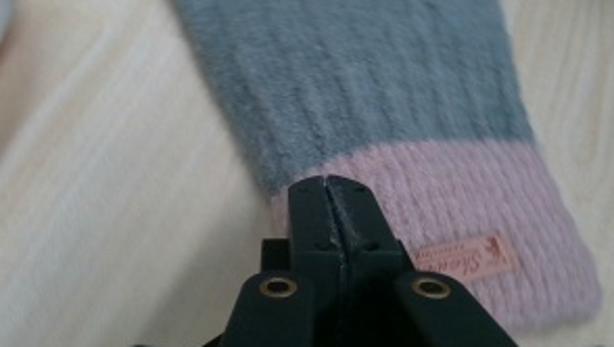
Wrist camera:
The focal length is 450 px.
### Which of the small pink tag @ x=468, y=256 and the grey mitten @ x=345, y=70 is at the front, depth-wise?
The small pink tag, it seems.

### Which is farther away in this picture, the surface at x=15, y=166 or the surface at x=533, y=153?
The surface at x=533, y=153 is the more distant one.

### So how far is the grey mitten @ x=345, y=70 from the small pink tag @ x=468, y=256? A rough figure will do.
That's roughly 6 cm.

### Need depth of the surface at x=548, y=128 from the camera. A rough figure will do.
I'd estimate 16 cm.

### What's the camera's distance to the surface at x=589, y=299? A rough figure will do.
Around 14 cm.

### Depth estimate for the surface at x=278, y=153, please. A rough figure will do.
Its depth is about 12 cm.

